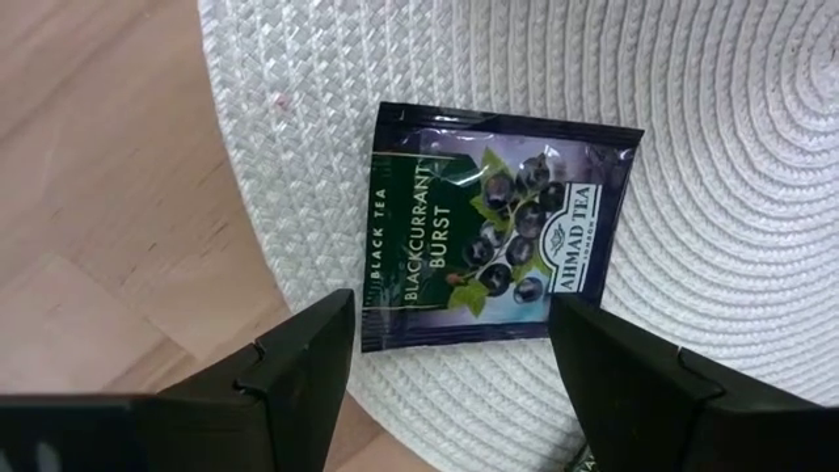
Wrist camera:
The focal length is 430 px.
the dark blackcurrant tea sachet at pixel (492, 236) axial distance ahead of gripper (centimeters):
1
